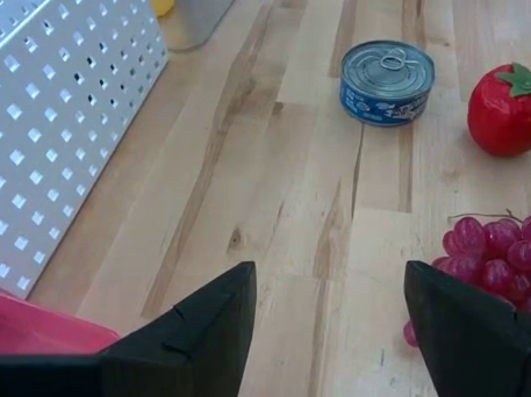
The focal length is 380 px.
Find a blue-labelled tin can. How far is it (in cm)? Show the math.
Pixel: (386, 66)
Edge pixels: (342, 83), (432, 83)
Size in pixels = 432 - 342 = 90 px
Real size ≈ 7.7 cm
Distance from the camera = focal length * real size / size in pixels = 380 * 7.7 / 90 = 32.5 cm
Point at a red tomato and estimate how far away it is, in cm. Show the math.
Pixel: (516, 96)
Edge pixels: (512, 155), (516, 63)
Size in pixels = sqrt((516 - 512)^2 + (155 - 63)^2) = 92 px
Real size ≈ 7.0 cm
Distance from the camera = focal length * real size / size in pixels = 380 * 7.0 / 92 = 28.9 cm
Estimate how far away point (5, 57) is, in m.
0.22
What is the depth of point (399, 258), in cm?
26.6
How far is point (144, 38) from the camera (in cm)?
35.7
